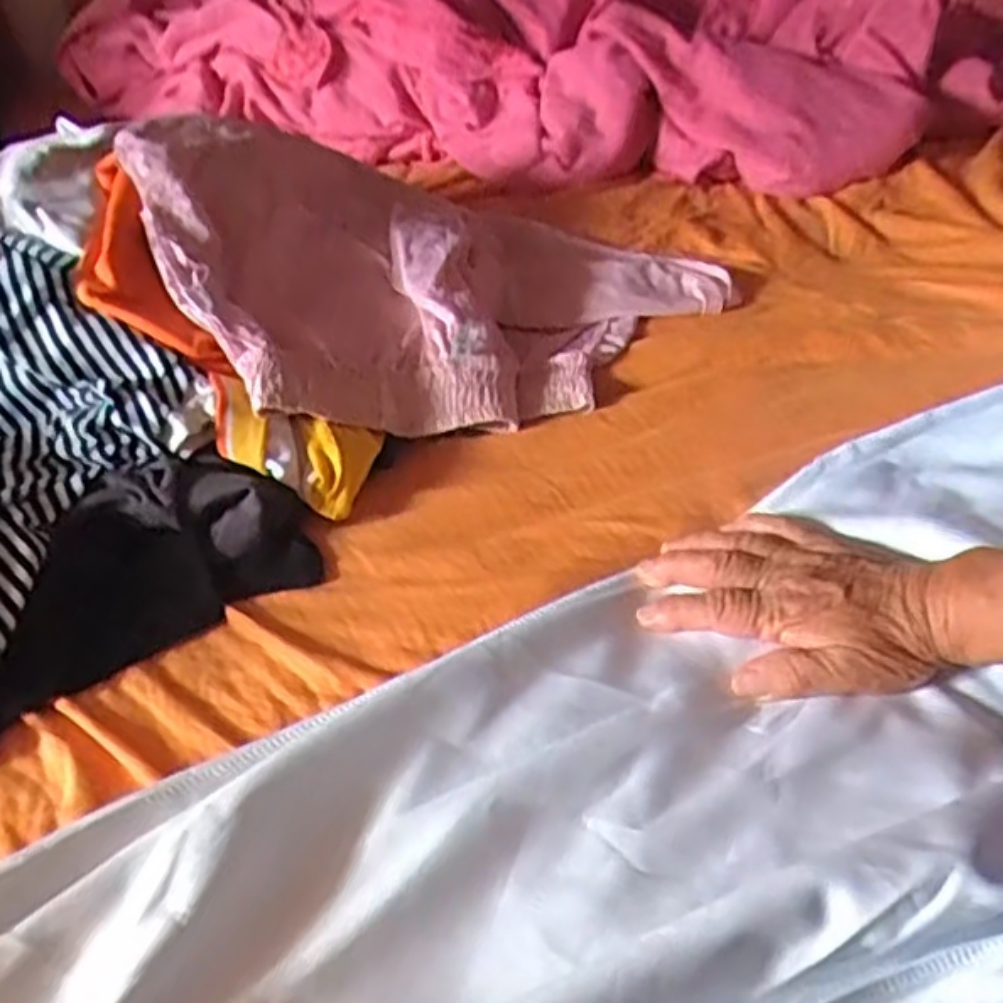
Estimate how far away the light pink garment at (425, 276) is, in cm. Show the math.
Opposite edges: (122, 129), (713, 311)
True size: about 44.9 cm
Apparent size = sqrt((713 - 122)^2 + (311 - 129)^2) = 618 px
Focal length: about 940 px
Depth = focal length * true size / apparent size = 940 * 44.9 / 618 = 68.3 cm
